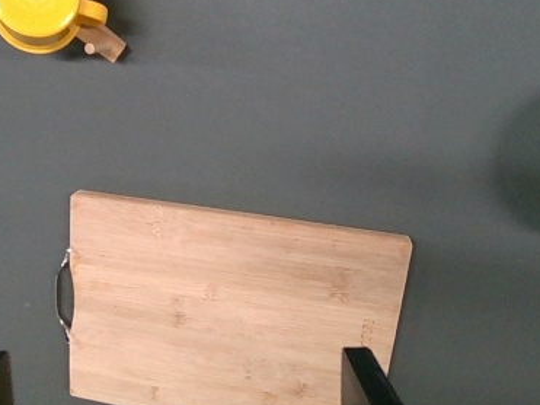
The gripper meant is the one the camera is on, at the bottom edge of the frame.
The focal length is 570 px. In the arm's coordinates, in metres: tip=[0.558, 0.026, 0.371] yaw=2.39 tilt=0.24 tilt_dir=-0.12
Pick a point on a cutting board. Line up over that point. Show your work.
Cutting board: at (217, 318)
Spot straight below the gripper: (281, 147)
Error right in the image ≈ -0.060 m
Error up in the image ≈ -0.173 m
Image right, in the arm's axes = (cos(yaw), sin(yaw)) = (cos(2.39), sin(2.39)) = (-0.731, 0.683)
Image up, in the arm's axes = (-sin(yaw), cos(yaw)) = (-0.683, -0.731)
Move = error right · image right + error up · image up = -0.060 · (-0.731, 0.683) + (-0.173) · (-0.683, -0.731) = (0.162, 0.085) m
Goal = tip + move = (0.558, 0.026) + (0.162, 0.085) = (0.720, 0.111) m
Distance to move = √(0.162² + 0.085²) = 0.183 m
Lined up before moving (within 0.02 m)? 0.183 ≥ 0.02, so no
